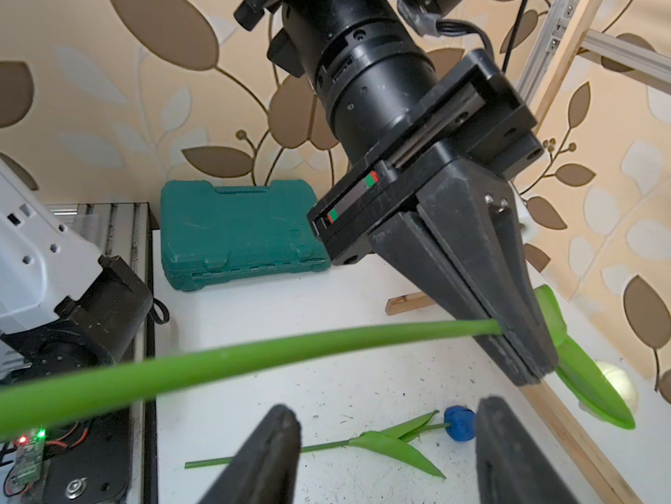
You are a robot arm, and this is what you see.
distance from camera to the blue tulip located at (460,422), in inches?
around 16.9 inches

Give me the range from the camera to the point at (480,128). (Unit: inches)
around 5.1 inches

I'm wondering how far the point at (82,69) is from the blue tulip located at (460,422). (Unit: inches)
around 25.2 inches

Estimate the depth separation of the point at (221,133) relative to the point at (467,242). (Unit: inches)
around 19.3 inches

